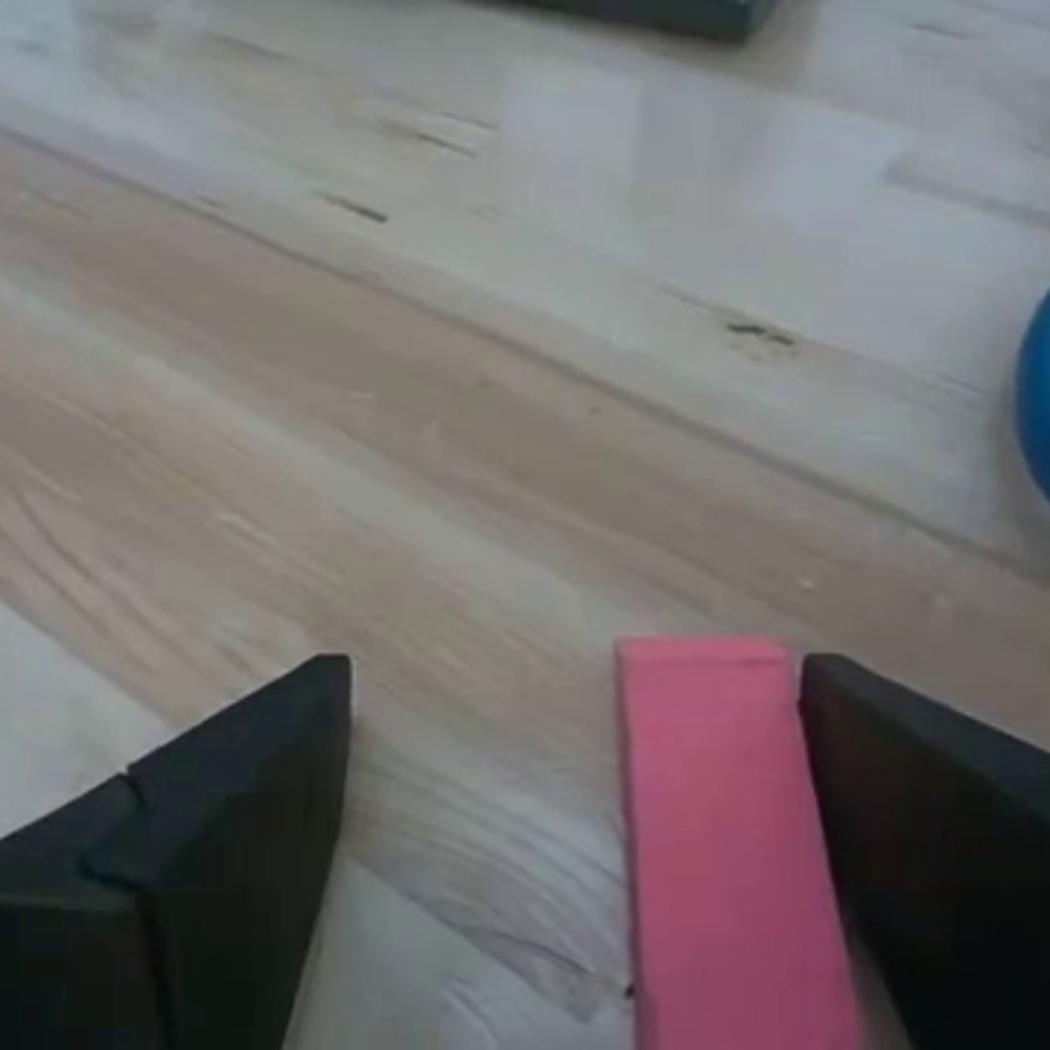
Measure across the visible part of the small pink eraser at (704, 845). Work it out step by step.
True span ≈ 1.7 cm
Edge pixels: (630, 849), (823, 840)
Span in the image = sqrt((823 - 630)^2 + (849 - 840)^2) = 193 px
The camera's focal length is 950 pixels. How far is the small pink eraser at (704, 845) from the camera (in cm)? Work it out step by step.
Depth = focal length * true span / span in the image = 950 * 1.7 / 193 = 8.4 cm
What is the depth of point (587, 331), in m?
0.12
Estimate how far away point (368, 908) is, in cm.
8.1
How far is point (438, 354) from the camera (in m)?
0.12
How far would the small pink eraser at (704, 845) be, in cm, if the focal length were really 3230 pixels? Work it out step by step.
Depth = focal length * true span / span in the image = 3230 * 1.7 / 193 = 28.5 cm
